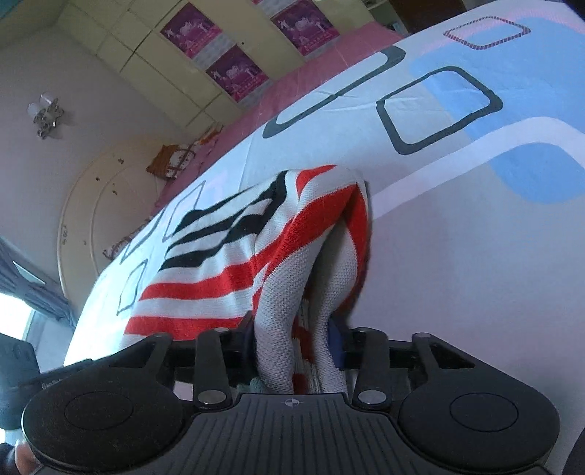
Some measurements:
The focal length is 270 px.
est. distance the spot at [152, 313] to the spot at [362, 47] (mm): 1412
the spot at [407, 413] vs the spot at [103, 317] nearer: spot at [407, 413]
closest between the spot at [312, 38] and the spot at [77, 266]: spot at [77, 266]
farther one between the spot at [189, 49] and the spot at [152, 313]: spot at [189, 49]
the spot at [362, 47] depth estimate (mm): 1021
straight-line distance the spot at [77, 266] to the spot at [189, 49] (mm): 1925
